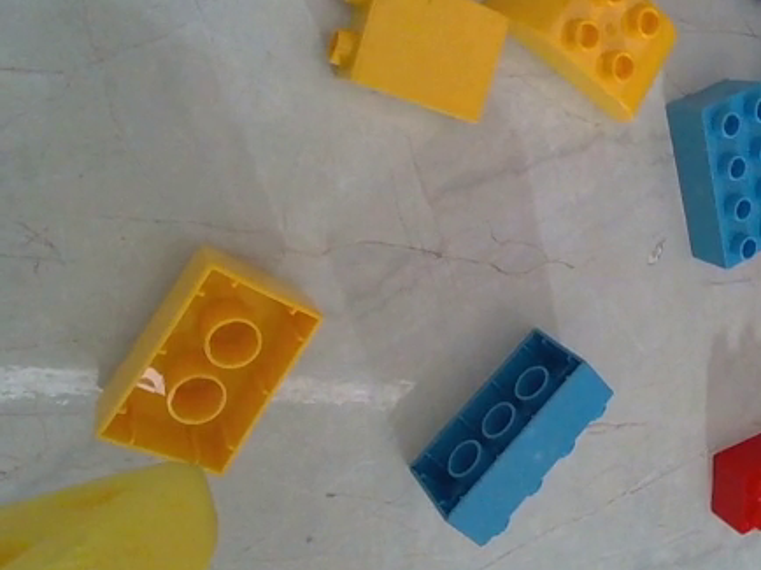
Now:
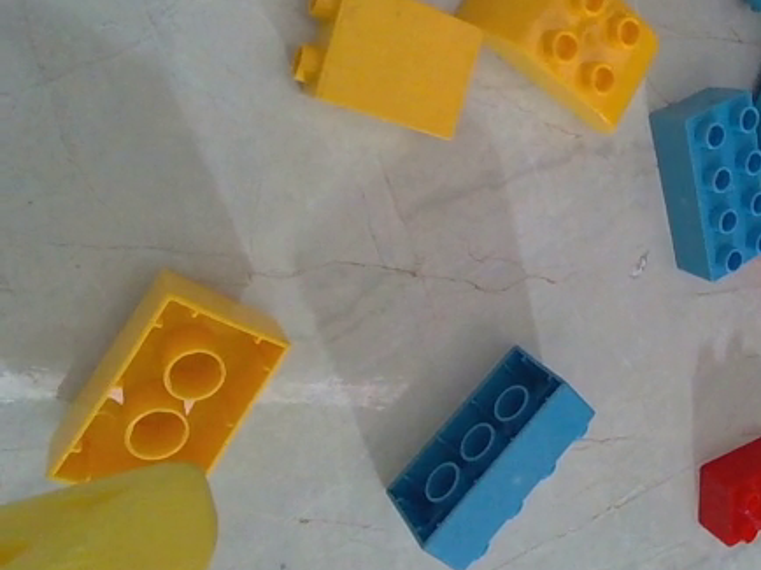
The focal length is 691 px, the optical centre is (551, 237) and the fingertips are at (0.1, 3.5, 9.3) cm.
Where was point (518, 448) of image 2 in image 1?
[538, 425]
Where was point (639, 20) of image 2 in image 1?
[658, 11]
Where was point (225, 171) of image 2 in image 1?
[262, 149]
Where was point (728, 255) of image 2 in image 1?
[742, 242]
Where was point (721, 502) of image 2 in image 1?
[734, 491]
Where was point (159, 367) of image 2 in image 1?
[200, 334]
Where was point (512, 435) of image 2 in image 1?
[533, 413]
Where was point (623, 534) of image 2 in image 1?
[637, 519]
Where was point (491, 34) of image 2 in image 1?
[517, 22]
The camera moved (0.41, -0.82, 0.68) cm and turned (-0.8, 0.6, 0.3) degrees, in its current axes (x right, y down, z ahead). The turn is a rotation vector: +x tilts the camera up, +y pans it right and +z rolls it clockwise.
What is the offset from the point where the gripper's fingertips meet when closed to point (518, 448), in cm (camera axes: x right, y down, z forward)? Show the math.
Match in image 1: (538, 425)
Lens distortion: small
Corrected for the turn = (538, 425) rotated by (0.8, -0.6, -0.3) degrees = (532, 415)
Disparity in y = 415 - 448 = -33 px
Pixels from centre = 415 - 237 = 178 px
Depth = (focal length · move down - pixels from centre · move ahead) / disparity = (691 · (-0.82) - 178 · 0.68) / (-33) = (-566.62 - 121.04) / (-33) = -687.66 / (-33) = 20.8 cm
Right of the camera = (x - centre x) · depth / focal length = (518 - 551) · 20.8 / 691 = -1.0 cm
Down from the camera = (y - centre y) · depth / focal length = (448 - 237) · 20.8 / 691 = 6.4 cm
From the fingertips = (right, down, depth) - fingertips = (-1.0, 6.4, 20.8) - (0.1, 3.5, 9.3) = (-1.1, 2.9, 11.5) cm
Between the fingers? no
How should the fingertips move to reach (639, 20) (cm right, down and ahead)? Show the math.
Match in image 1: (658, 11)
Lens distortion: small
Corrected for the turn = (658, 11) rotated by (0.8, -0.6, -0.3) degrees = (650, 0)
Disparity in y = 0 - 20 = -20 px
Pixels from centre = 0 - 237 = -237 px
Depth = (focal length · move down - pixels from centre · move ahead) / disparity = (691 · (-0.82) - (-237) · 0.68) / (-20) = (-566.62 - (-161.16)) / (-20) = -405.46 / (-20) = 20.3 cm
Right of the camera = (x - centre x) · depth / focal length = (639 - 551) · 20.3 / 691 = 2.6 cm
Down from the camera = (y - centre y) · depth / focal length = (20 - 237) · 20.3 / 691 = -6.4 cm
From the fingertips = (right, down, depth) - fingertips = (2.6, -6.4, 20.3) - (0.1, 3.5, 9.3) = (2.5, -9.9, 11.0) cm
Between the fingers? no
